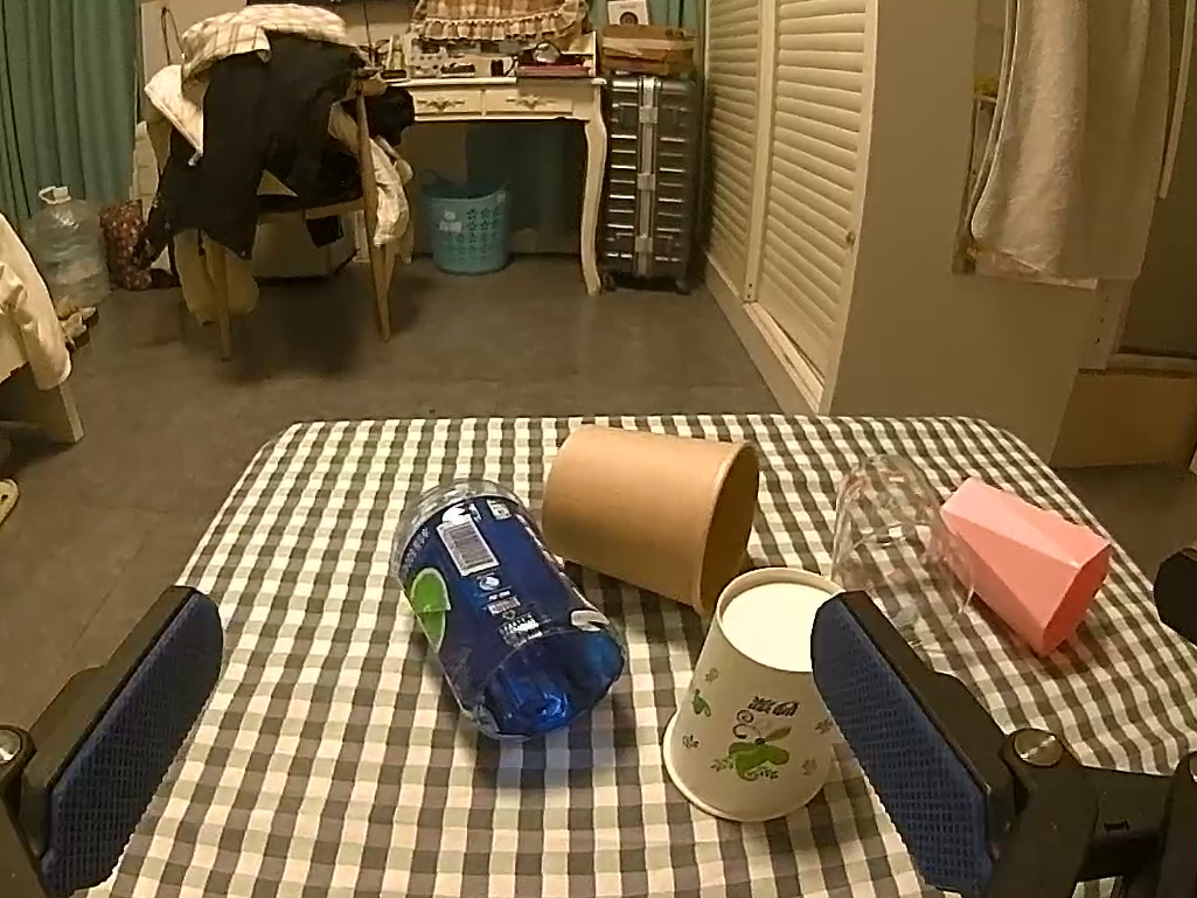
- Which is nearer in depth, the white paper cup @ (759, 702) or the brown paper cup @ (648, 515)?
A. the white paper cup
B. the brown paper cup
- A.
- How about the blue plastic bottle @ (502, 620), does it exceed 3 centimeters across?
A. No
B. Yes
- B.
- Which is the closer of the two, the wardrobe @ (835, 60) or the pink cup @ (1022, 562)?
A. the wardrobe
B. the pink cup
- B.
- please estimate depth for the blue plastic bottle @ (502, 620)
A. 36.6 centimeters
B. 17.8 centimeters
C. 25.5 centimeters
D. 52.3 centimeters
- C.
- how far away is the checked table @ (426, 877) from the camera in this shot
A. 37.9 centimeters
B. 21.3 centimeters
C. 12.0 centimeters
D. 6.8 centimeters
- B.
